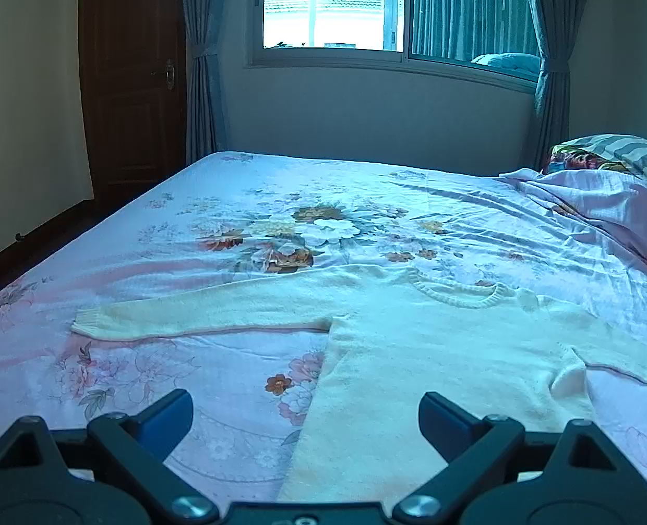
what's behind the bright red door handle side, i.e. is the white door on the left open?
The door is dark brown, not white, and it looks shut.
What is the true 3D distance from the sweater at (427, 345) to the spot at (57, 20)? [centimeters]
roughly 288 centimetres
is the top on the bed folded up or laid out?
It's laid out flat with the sleeves spread to the sides.
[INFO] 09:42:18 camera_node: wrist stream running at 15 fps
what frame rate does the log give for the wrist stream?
The log gives 15 fps for the wrist stream.
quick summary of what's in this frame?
A pale long-sleeved sweater is spread out on a bed with a floral sheet, with black gripper jaws in the foreground and a window and wooden door behind.
